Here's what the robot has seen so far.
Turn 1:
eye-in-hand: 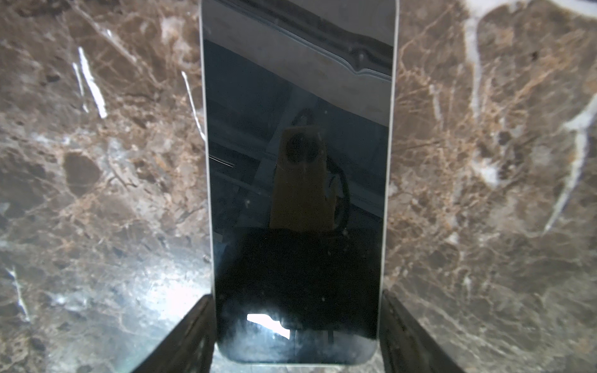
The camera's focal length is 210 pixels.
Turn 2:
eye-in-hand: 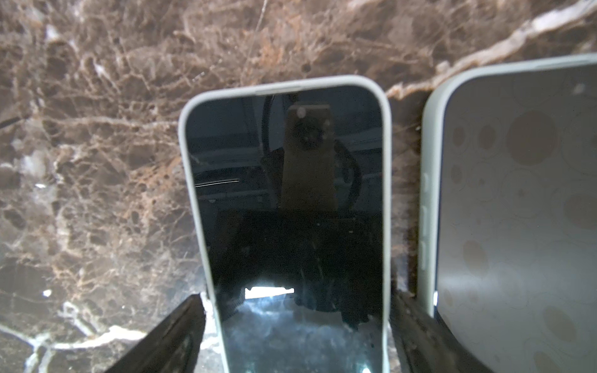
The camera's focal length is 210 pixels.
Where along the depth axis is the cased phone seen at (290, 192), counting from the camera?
85 mm
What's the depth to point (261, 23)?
77 mm
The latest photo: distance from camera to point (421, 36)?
76 mm
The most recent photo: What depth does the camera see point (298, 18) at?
76 mm
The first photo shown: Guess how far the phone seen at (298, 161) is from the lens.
88 mm
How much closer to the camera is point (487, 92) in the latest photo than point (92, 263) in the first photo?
26 mm
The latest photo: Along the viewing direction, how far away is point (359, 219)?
86 mm
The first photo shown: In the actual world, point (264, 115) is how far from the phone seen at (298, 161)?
22 mm
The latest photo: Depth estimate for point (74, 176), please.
92 mm
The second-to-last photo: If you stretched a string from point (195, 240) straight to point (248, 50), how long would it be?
78 mm
